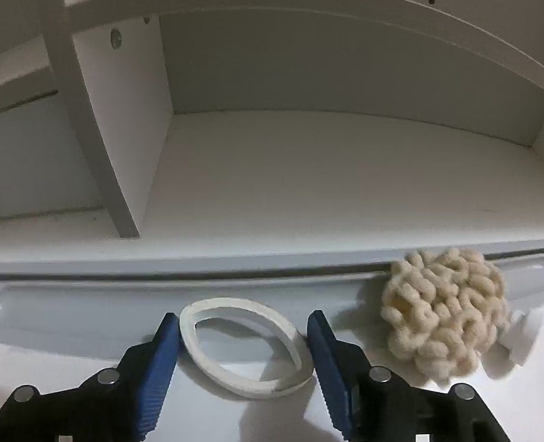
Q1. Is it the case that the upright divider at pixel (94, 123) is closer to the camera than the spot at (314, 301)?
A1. Yes

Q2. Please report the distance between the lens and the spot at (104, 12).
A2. The spot at (104, 12) sits about 7.1 cm away.

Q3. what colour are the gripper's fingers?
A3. the gripper's fingers are black.

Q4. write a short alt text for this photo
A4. a robot gripper with a pale ring between its fingers, in front of an empty shelf.

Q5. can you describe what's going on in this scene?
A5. a two-fingered gripper is positioned around a pale oval ring in front of a plain, light-coloured shelf unit with an upright panel. a lumpy beige bundle sits off to the right, with a small white object partly in view beside it.

